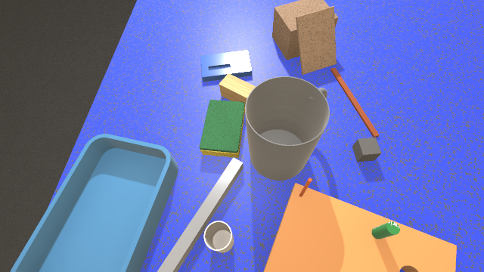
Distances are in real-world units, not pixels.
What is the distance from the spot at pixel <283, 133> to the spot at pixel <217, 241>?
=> 19 centimetres
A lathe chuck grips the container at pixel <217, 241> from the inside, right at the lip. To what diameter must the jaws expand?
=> 3 centimetres
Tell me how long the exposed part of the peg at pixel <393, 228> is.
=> 4 centimetres
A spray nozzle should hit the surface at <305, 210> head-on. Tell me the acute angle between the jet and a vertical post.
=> 0°
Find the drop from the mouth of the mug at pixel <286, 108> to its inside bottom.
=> 12 centimetres
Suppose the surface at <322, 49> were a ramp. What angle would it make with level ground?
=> 58°
